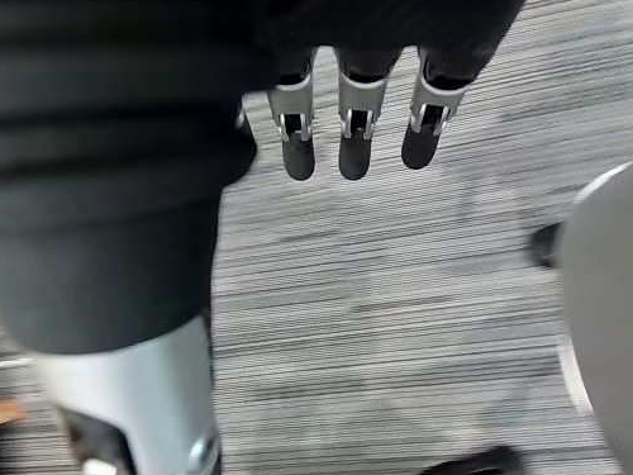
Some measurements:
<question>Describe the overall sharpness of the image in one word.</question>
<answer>Blurry</answer>
<question>Please tell me the depth of the striped grey floor at [417, 319] as seen from the camera. I need it in millimeters.</question>
<answer>approximately 551 mm</answer>
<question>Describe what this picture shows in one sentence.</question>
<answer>A black and silver robotic hand hangs over a grey streaked surface, with a smooth grey curved object at the right edge.</answer>
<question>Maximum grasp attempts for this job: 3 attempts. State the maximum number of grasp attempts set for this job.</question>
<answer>3 attempts</answer>
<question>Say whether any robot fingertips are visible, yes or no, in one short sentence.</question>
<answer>Yes, robot fingertips are visible.</answer>
